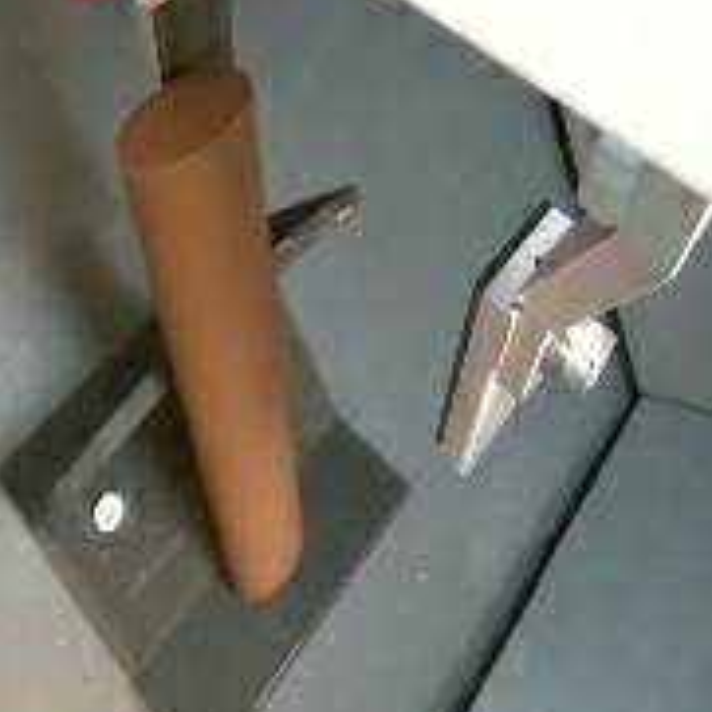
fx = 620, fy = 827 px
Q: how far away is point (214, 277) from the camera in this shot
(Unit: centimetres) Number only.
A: 14.0
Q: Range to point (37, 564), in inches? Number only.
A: 8.0
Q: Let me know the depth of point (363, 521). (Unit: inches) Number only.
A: 9.9
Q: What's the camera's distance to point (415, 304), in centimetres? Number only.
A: 31.5
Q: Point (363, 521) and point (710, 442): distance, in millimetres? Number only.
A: 283
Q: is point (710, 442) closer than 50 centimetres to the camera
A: yes
